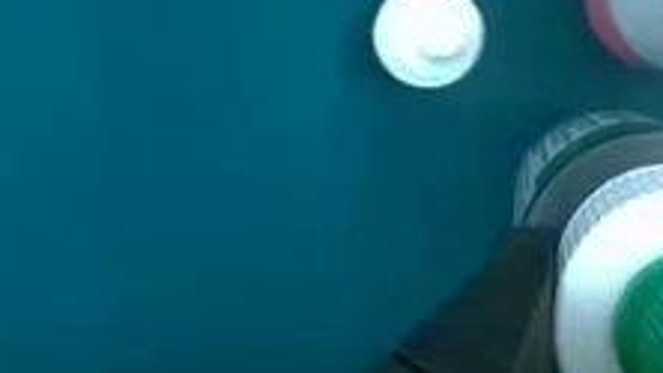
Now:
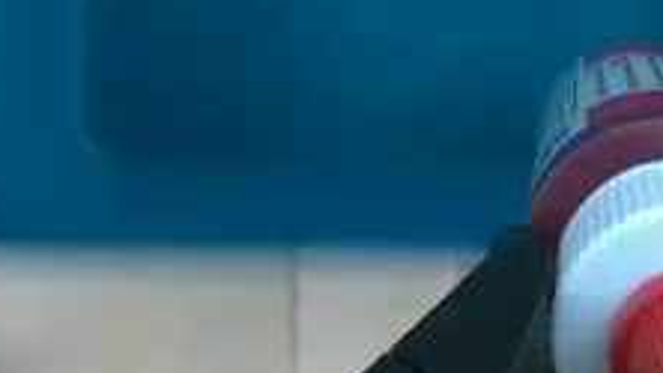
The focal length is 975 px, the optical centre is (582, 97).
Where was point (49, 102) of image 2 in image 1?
out of view
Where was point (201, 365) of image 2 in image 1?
out of view
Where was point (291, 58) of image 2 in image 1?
out of view
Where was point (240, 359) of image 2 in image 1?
out of view
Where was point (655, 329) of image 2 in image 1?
moved
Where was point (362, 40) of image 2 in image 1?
out of view
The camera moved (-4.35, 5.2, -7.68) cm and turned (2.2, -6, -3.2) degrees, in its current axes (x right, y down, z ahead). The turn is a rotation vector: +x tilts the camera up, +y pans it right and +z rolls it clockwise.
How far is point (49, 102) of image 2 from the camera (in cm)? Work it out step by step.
In image 1: out of view, so can't triangulate
Depth ≈ 24.3 cm
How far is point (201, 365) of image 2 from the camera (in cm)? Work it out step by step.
In image 1: out of view, so can't triangulate
Depth ≈ 26.7 cm
